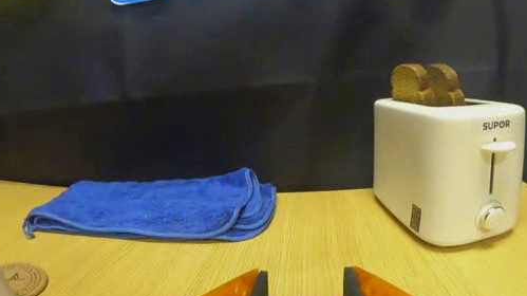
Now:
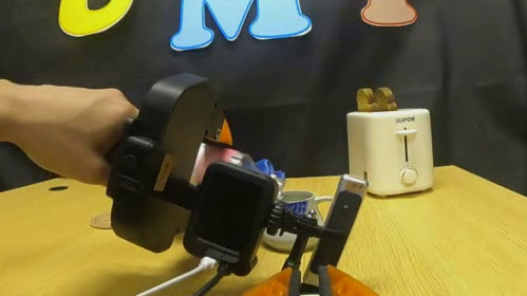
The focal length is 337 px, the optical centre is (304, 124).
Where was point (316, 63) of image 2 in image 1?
[325, 23]
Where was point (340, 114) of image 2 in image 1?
[362, 102]
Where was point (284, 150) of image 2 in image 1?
[274, 155]
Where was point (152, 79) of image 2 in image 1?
[81, 47]
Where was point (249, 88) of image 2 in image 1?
[223, 58]
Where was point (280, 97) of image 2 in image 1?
[269, 74]
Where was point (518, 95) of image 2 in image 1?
out of view
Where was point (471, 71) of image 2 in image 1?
out of view
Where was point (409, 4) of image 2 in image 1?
out of view
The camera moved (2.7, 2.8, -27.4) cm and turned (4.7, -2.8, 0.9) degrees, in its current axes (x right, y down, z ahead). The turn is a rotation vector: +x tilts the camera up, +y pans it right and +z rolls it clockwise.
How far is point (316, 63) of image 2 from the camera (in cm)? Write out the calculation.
Same point in image 1: (325, 23)
Lens distortion: too large to triangulate
Depth by eye ≈ 78.5 cm
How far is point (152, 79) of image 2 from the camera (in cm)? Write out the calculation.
Same point in image 1: (81, 47)
Lens distortion: too large to triangulate
Depth by eye ≈ 76.8 cm
